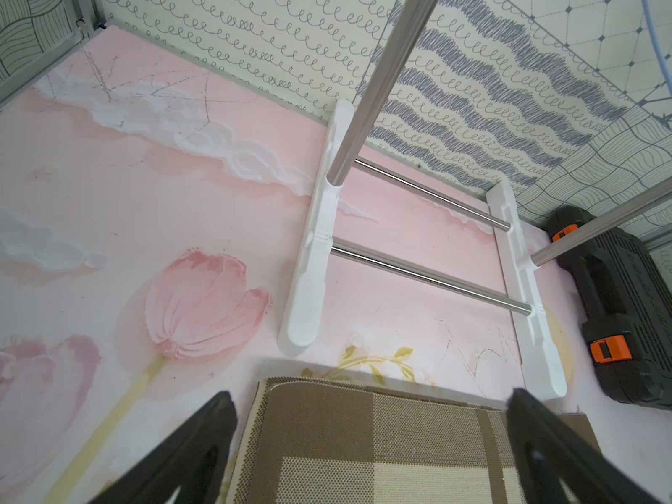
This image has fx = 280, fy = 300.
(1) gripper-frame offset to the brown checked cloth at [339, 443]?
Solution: 0.03 m to the left, 0.18 m down and 0.09 m forward
